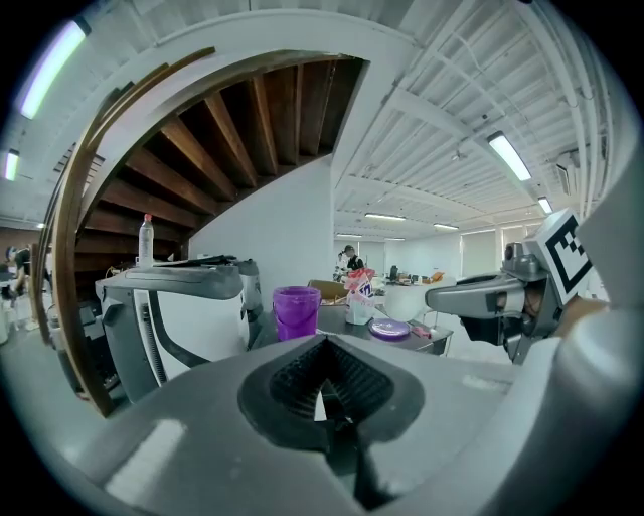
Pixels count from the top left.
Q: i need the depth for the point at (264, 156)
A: ~1.20m
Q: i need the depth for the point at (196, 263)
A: ~0.55m
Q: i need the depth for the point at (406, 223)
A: ~4.31m
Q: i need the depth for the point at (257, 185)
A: ~1.53m
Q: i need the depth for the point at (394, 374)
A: ~0.05m
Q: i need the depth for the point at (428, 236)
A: ~5.12m
